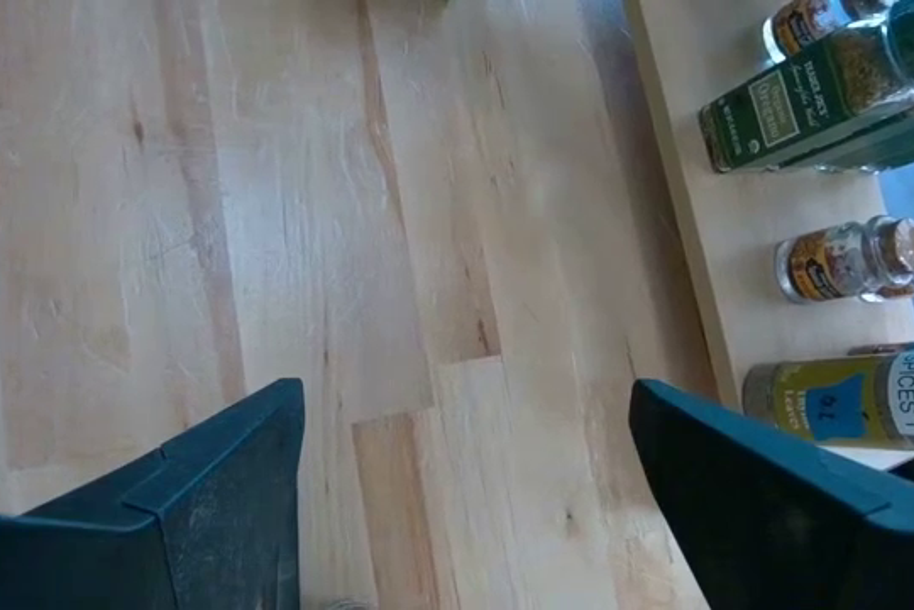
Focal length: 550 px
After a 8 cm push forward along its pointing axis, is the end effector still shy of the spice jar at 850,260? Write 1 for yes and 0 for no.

1

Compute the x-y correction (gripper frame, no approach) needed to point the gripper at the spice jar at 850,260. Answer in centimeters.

right: 22.2 cm, then down: 2.4 cm

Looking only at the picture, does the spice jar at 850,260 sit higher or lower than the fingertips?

higher

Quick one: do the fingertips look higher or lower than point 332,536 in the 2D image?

higher

